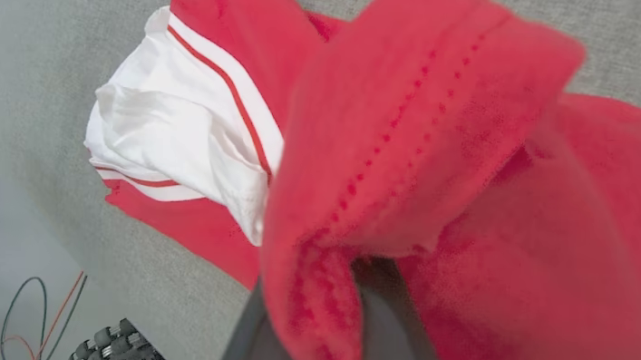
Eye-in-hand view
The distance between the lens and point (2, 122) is 44.2 cm.
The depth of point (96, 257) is 32.1 cm.
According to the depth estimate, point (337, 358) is 6.8 cm from the camera.
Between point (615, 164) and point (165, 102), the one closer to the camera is point (615, 164).
